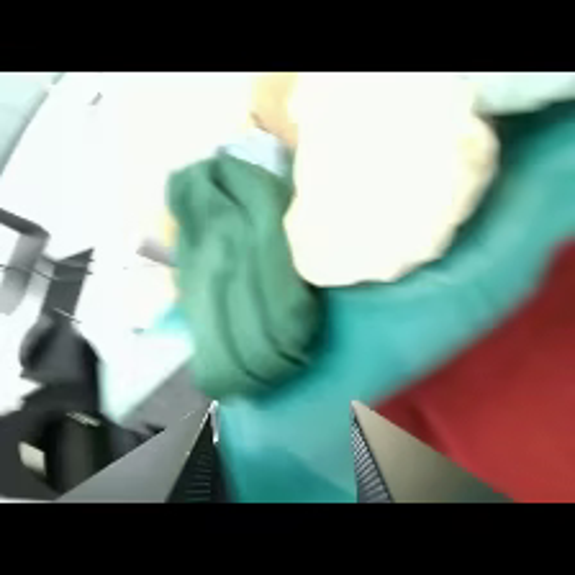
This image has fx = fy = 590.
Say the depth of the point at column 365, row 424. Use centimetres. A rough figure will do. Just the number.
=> 15
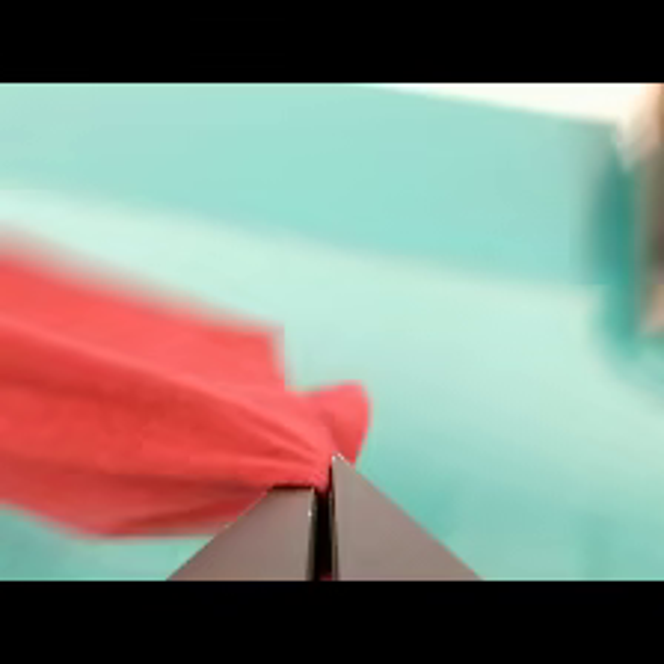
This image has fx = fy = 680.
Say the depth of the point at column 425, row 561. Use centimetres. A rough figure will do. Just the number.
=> 11
